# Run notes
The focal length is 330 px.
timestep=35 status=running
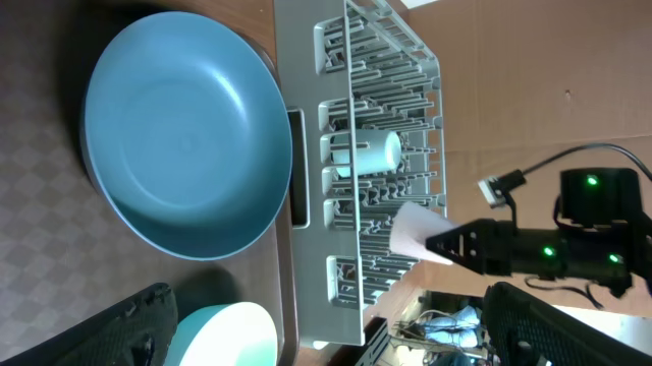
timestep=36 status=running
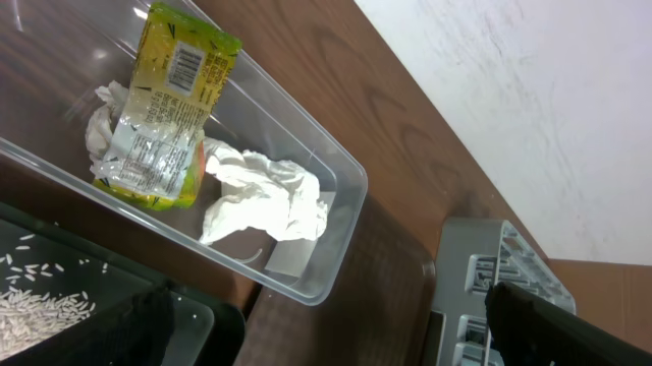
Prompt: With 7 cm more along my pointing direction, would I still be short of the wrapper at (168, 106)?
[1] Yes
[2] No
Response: 1

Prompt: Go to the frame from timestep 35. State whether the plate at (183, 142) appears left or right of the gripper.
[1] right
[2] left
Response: 2

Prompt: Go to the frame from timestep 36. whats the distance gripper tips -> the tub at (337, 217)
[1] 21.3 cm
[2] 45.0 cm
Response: 1

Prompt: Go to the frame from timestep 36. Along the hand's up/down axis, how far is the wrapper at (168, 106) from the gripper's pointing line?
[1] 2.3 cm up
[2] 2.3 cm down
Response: 1

